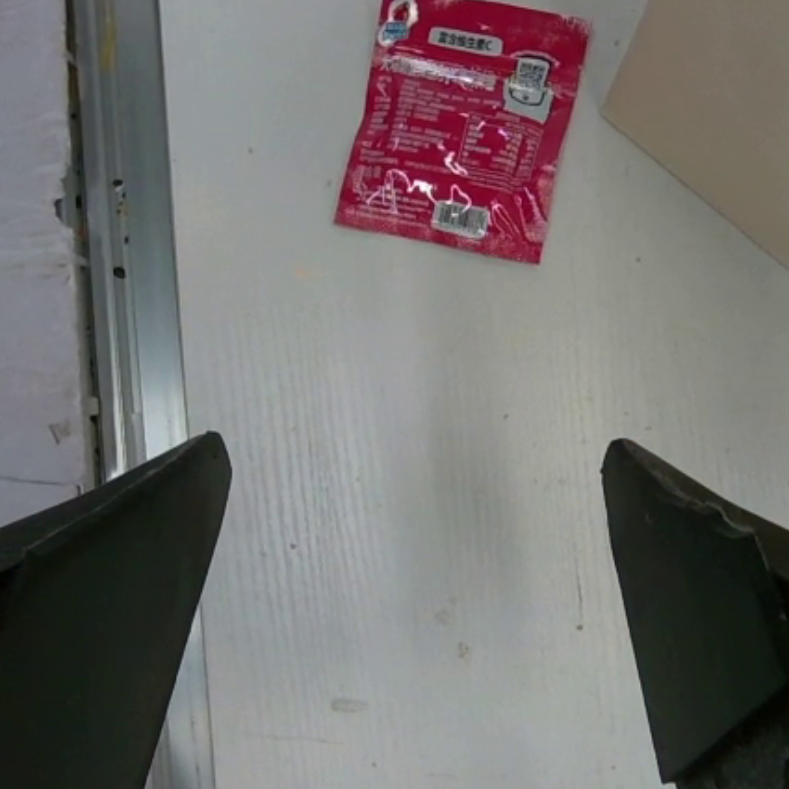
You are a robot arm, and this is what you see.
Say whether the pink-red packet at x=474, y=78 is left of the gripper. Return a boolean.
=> false
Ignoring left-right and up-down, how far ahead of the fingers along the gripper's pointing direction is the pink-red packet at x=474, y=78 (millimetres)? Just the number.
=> 213
